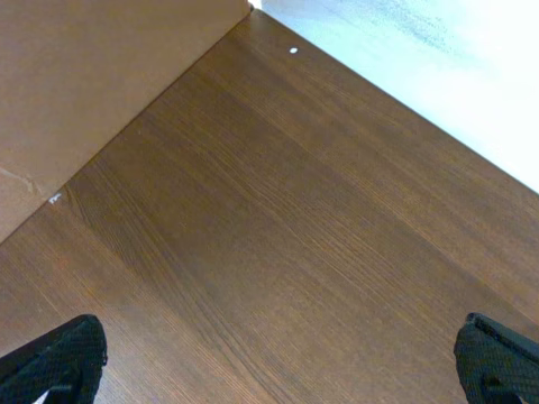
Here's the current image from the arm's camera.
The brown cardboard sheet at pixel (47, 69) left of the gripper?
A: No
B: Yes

B: Yes

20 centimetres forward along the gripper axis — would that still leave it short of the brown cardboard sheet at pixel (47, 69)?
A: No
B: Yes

B: Yes

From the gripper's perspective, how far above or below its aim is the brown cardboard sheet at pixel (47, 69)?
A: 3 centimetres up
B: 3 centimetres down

A: 3 centimetres up

